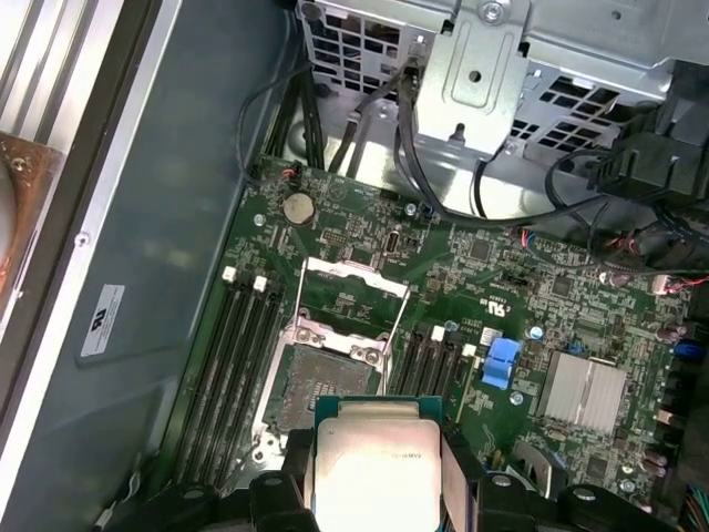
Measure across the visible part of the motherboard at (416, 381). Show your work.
Physical size ≈ 30.6 cm
Edge pixels: (203, 316), (662, 457)
Apparent size = √((662 − 203)² + (457 − 316)²) = 480 px
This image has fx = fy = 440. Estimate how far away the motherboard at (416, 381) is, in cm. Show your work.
Depth = focal length × physical size / apparent size = 440 × 30.6 / 480 = 28.1 cm
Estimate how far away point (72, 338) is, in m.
0.15
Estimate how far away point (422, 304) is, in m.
0.29
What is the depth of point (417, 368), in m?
0.28
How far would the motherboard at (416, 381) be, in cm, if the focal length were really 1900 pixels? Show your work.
Depth = focal length × physical size / apparent size = 1900 × 30.6 / 480 = 121.1 cm
